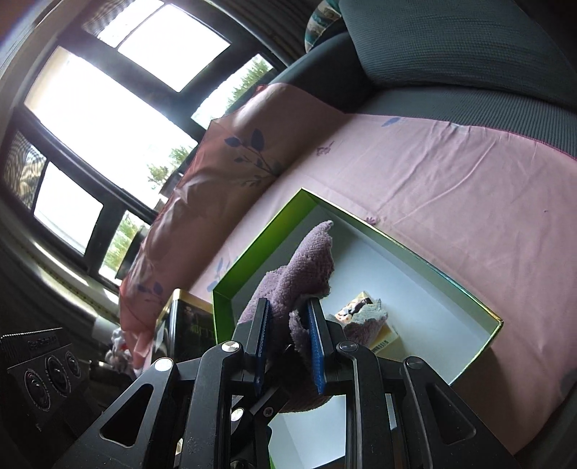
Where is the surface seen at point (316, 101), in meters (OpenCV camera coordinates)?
(0.084, -0.408, 0.525)

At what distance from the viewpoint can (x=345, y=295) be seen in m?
0.24

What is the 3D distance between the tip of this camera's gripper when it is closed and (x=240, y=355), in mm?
57

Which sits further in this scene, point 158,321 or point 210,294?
point 210,294

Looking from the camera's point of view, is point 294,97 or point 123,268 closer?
point 294,97

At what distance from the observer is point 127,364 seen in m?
0.69

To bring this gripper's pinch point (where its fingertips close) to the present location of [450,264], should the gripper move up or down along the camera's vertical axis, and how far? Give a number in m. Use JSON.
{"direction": "up", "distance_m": 0.020}

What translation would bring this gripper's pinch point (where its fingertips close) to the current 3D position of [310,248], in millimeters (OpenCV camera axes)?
(13, -36, 0)

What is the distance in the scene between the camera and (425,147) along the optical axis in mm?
269

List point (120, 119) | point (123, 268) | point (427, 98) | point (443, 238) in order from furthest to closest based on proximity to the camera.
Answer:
point (123, 268) > point (120, 119) > point (427, 98) > point (443, 238)

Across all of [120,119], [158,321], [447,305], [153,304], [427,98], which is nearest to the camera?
[447,305]

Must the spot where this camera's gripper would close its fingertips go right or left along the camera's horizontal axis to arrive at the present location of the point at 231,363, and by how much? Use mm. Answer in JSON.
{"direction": "left", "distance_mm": 21}

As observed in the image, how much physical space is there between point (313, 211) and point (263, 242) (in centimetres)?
8.3

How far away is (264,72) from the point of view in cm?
108.8

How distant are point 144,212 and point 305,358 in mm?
1409

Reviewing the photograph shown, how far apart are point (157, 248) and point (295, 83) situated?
665 mm

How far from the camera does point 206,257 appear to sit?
0.64 metres

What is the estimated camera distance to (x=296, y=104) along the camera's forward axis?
0.53 m

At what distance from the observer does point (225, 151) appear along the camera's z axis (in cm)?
56.4

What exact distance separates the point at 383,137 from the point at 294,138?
10.36 inches

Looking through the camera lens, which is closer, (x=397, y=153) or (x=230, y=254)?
(x=397, y=153)

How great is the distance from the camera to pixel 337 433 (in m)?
0.15

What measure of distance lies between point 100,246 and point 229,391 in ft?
5.38

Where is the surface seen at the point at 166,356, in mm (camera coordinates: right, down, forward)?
(-132, 121, 198)

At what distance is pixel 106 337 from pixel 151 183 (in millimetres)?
1033

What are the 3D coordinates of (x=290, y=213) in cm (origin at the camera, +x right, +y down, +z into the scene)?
(0.5, -4.5, 30.1)

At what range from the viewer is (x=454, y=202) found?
0.20 m
